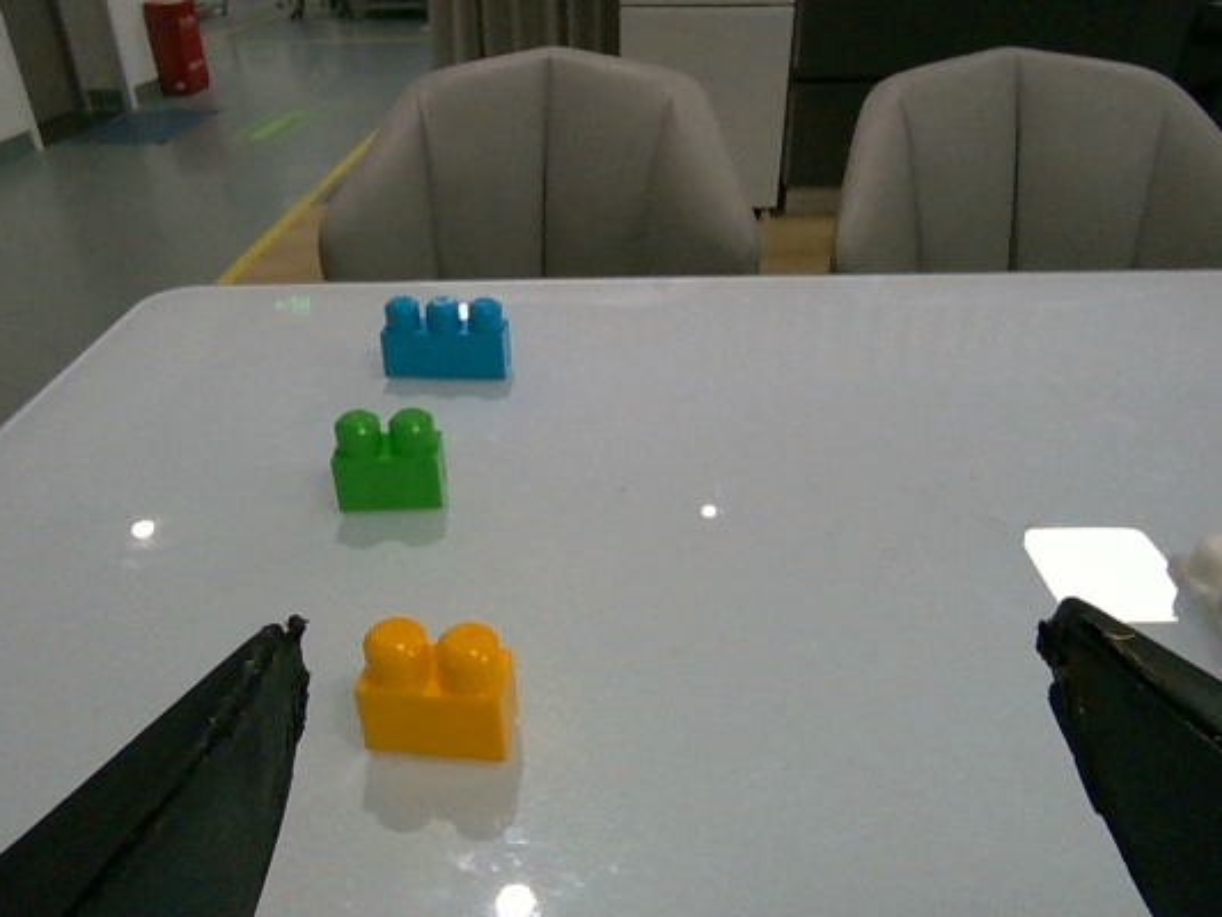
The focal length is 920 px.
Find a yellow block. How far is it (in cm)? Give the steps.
Pixel: (432, 700)
Endpoints: (359, 681), (514, 695)
Span in pixels = √((514 - 359)² + (695 - 681)²) = 156 px
Real span ≈ 6.5 cm
Distance from the camera = focal length × real span / span in pixels = 920 × 6.5 / 156 = 38.3 cm
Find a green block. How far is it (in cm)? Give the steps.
Pixel: (390, 471)
Endpoints: (332, 462), (442, 458)
Span in pixels = √((442 - 332)² + (462 - 458)²) = 110 px
Real span ≈ 6.4 cm
Distance from the camera = focal length × real span / span in pixels = 920 × 6.4 / 110 = 53.5 cm
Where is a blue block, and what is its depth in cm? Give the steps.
Pixel: (436, 345)
Endpoints: (381, 336), (507, 339)
Span in pixels = √((507 - 381)² + (339 - 336)²) = 126 px
Real span ≈ 9.6 cm
Distance from the camera = focal length × real span / span in pixels = 920 × 9.6 / 126 = 70.1 cm
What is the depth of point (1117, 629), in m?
0.091
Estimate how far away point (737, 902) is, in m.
0.340
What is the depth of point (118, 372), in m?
0.739
